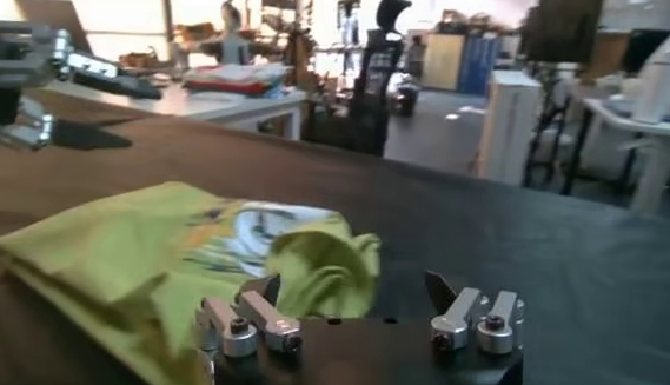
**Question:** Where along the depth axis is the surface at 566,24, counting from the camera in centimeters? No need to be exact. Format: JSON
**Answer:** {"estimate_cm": 183}

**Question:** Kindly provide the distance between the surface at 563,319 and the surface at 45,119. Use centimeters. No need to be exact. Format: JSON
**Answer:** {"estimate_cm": 44}

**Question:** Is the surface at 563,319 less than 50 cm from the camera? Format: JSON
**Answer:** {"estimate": true}

